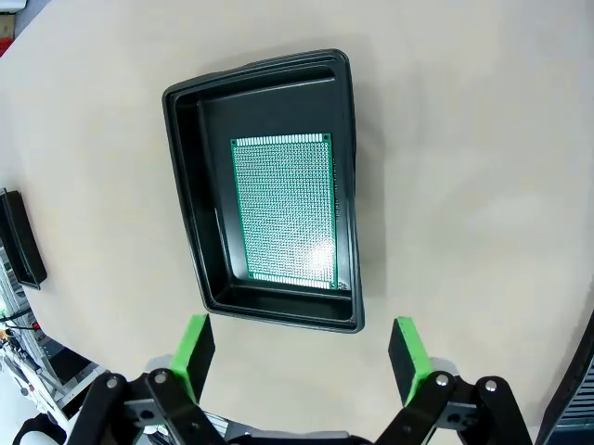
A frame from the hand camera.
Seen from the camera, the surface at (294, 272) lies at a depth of 27.0 cm.
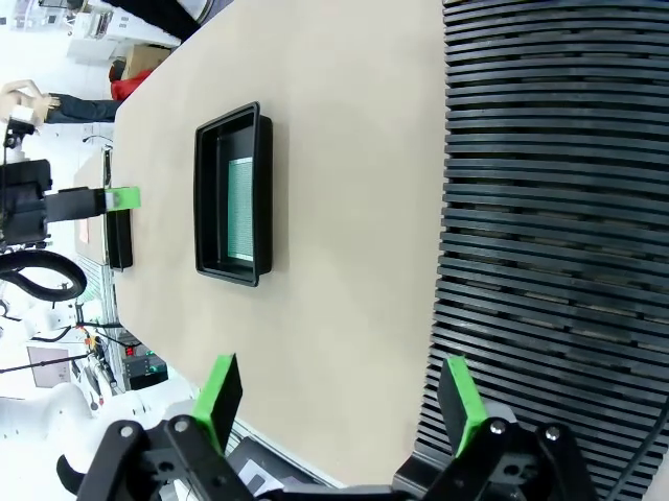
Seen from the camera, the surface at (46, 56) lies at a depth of 232.5 cm.
